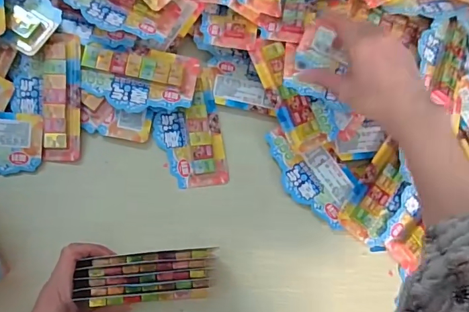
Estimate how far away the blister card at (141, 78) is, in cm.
47.9
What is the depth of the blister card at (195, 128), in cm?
49.4
